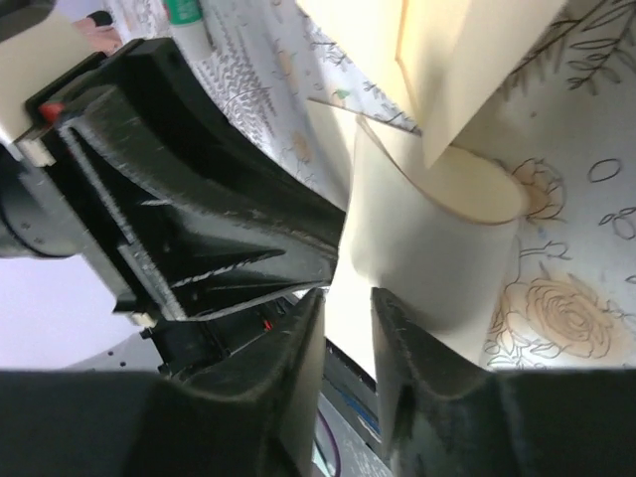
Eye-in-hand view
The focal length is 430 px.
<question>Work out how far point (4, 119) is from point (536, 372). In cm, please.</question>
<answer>16.1 centimeters</answer>
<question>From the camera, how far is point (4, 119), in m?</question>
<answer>0.137 meters</answer>
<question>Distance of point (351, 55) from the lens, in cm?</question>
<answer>14.8 centimeters</answer>
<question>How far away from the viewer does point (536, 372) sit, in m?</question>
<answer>0.032 meters</answer>
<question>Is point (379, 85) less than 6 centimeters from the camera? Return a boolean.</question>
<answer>false</answer>
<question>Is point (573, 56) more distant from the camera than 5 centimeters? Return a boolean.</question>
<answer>true</answer>
